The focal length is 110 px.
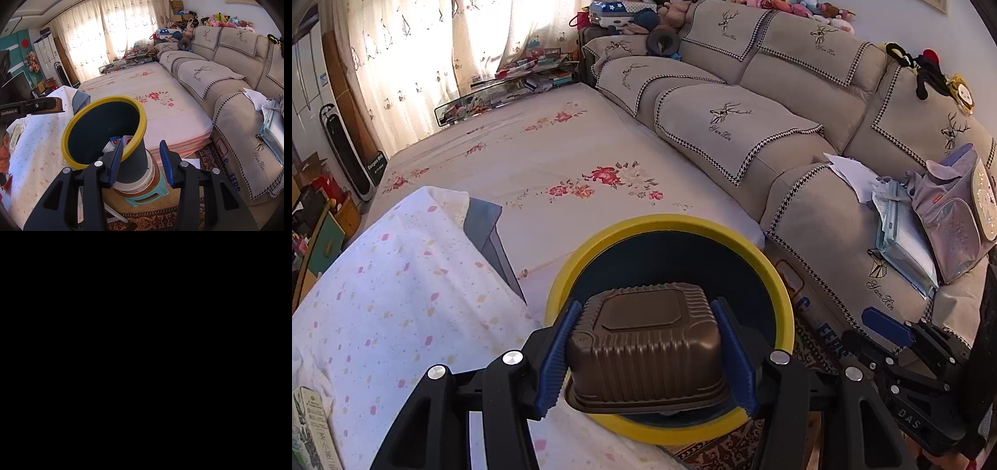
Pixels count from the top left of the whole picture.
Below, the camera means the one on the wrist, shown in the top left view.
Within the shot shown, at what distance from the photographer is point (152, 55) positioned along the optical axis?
211.3 centimetres

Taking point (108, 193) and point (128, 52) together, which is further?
point (128, 52)

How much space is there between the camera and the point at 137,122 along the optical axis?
29.6cm

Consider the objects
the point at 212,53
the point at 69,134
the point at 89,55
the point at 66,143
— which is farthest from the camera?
the point at 89,55

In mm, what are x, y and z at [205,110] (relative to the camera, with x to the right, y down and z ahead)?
(526, -43, 775)

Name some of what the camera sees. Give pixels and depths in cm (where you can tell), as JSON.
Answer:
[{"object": "teal stool", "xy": [151, 193], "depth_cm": 41.1}, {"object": "patterned rug", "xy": [159, 218]}, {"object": "bin", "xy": [140, 113], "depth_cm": 23.6}]

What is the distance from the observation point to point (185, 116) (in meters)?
0.832

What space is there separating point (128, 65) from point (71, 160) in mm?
2343

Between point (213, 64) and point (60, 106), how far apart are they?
1281 mm

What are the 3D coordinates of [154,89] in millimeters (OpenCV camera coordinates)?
(163, -312, 1244)

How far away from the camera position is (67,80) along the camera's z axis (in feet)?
6.496

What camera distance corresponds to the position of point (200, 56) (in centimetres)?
120.6

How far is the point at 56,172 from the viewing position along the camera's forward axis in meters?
0.150

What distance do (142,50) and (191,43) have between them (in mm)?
1151

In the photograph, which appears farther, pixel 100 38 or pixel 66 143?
pixel 100 38

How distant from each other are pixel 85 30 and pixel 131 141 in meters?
2.890

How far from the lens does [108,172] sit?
0.229 feet

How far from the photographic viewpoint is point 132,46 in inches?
87.68
